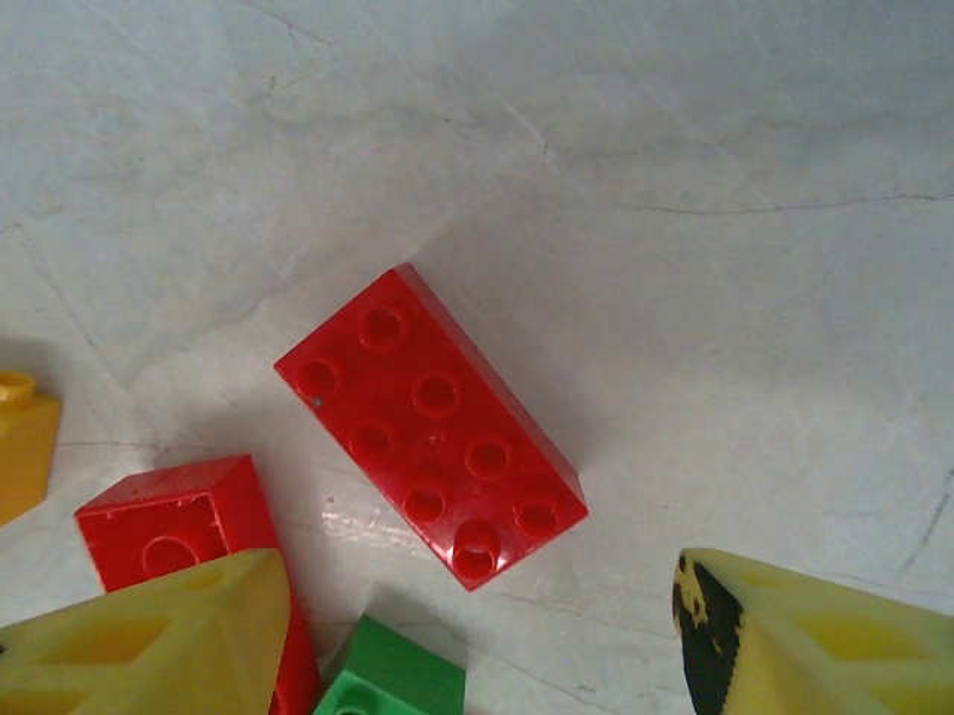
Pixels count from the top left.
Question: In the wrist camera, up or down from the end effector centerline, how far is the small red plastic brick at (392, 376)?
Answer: Estimate: 0.8 inches up.

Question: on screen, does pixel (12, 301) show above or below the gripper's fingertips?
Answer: In the photo, pixel (12, 301) is above the gripper's fingertips.

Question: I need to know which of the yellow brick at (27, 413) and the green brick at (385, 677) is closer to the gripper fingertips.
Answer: The answer is the green brick.

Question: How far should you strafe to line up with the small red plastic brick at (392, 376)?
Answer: 0.6 inches to the left, more or less.

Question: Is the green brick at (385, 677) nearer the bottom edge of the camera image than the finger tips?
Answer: Yes.

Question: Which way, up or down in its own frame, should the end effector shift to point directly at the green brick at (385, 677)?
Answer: Shift down.

